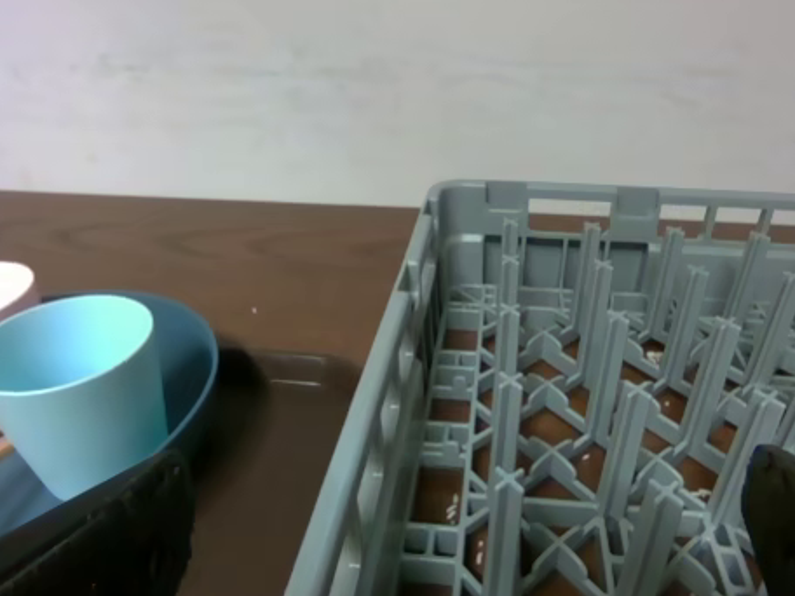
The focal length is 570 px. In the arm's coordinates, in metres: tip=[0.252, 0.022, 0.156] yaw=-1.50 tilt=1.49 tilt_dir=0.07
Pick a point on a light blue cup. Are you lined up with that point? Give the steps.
Light blue cup: at (68, 389)
Where the gripper would land, going straight down: below the image
Offset right in the image ≈ -0.157 m
Offset up in the image ≈ 0.110 m
Image right, in the arm's axes = (cos(yaw), sin(yaw)) = (cos(-1.50), sin(-1.50)) = (0.071, -0.997)
Image up, in the arm's axes = (-sin(yaw), cos(yaw)) = (0.997, 0.071)
Move = offset right * image right + offset up * image up = -0.157 * (0.071, -0.997) + 0.110 * (0.997, 0.071) = (0.099, 0.164) m
Target = tip + move = (0.252, 0.022) + (0.099, 0.164) = (0.351, 0.186) m
Distance to move = sqrt(0.099^2 + 0.164^2) = 0.192 m
Lined up (within 0.02 m)? 0.192 >= 0.02, so no
